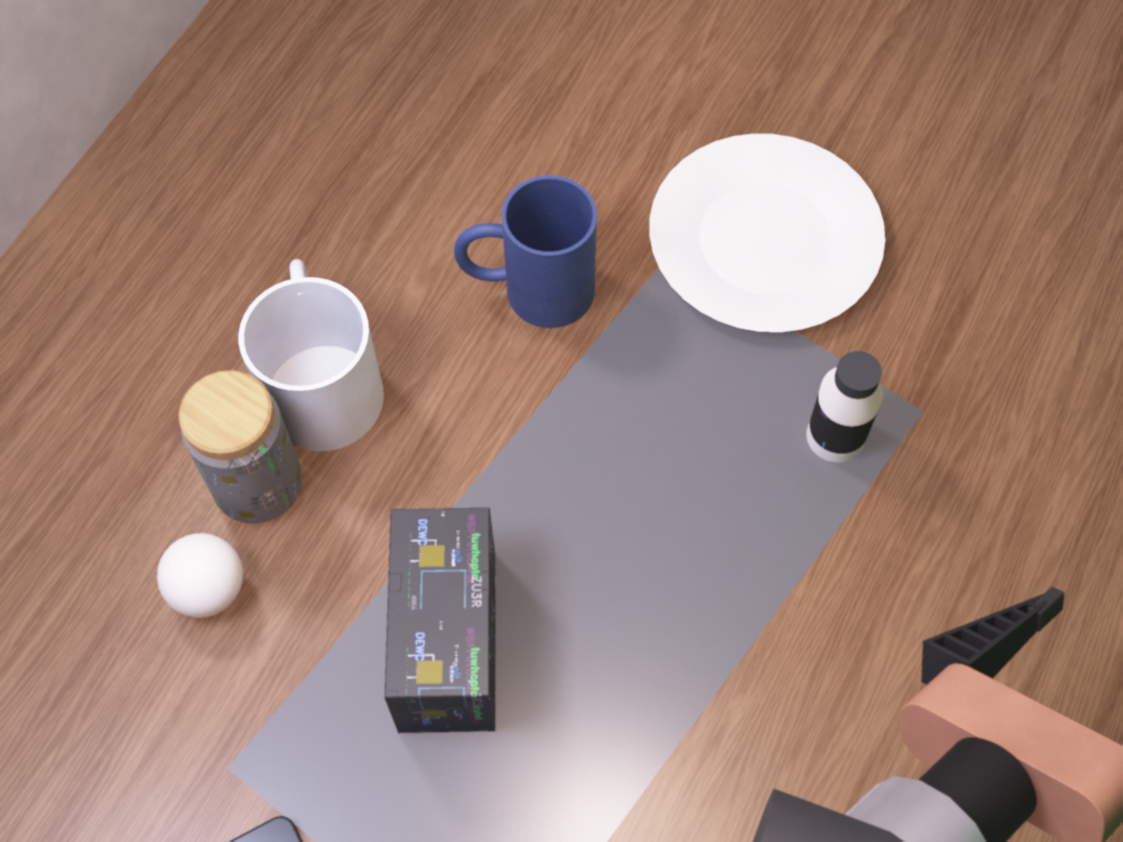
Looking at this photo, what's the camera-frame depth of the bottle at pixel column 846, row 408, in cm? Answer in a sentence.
The camera is 104.0cm from the bottle at pixel column 846, row 408.
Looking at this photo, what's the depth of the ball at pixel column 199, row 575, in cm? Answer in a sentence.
The camera is 101.5cm from the ball at pixel column 199, row 575.
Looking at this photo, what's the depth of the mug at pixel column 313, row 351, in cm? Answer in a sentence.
The camera is 114.7cm from the mug at pixel column 313, row 351.
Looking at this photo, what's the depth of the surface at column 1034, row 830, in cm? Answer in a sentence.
The camera is 99.3cm from the surface at column 1034, row 830.
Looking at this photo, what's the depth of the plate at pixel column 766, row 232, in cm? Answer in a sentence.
The camera is 119.1cm from the plate at pixel column 766, row 232.
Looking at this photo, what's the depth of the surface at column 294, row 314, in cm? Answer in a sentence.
The camera is 110.0cm from the surface at column 294, row 314.
